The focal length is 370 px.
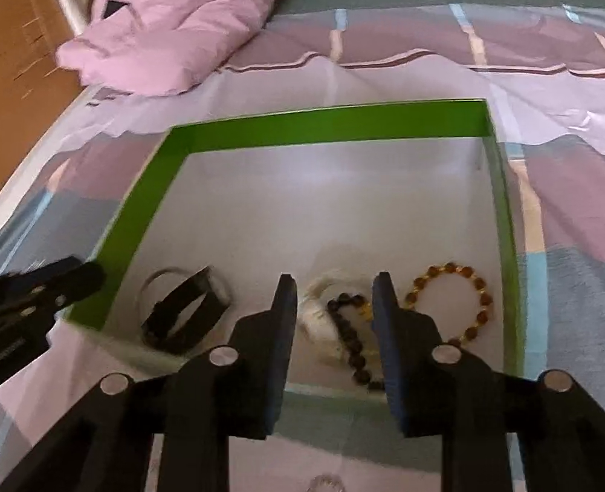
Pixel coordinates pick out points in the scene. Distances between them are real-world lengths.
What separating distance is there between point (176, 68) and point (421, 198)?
41.7cm

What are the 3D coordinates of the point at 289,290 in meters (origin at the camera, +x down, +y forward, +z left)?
(0.014, 0.120, 0.004)

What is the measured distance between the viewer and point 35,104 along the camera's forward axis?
1.813ft

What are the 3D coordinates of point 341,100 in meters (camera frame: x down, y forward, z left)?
(-0.164, 0.398, -0.043)

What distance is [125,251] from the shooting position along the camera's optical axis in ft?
0.923

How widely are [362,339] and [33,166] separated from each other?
26.21 inches

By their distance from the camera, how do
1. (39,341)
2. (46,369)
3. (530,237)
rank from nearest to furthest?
(39,341) → (530,237) → (46,369)

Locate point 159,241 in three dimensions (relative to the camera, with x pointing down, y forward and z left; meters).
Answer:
(-0.001, 0.317, 0.127)

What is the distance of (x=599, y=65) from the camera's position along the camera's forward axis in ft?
1.020

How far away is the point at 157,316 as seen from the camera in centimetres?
27.1

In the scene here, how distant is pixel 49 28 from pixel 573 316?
912 mm

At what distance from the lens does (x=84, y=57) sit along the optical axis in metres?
0.496

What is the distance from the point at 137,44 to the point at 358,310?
54.2cm

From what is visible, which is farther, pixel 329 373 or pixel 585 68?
pixel 585 68

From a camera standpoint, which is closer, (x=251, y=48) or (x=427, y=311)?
(x=427, y=311)

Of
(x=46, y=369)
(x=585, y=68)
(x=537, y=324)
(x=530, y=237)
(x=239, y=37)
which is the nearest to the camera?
(x=537, y=324)

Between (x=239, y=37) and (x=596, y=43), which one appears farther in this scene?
(x=239, y=37)

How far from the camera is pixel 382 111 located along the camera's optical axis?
0.851 ft

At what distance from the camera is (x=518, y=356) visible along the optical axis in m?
0.135

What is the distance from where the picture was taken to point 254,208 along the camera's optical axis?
1.095 feet

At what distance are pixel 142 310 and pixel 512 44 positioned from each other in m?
0.519

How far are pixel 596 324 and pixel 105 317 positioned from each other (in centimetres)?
34.9

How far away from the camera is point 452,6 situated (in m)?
0.472
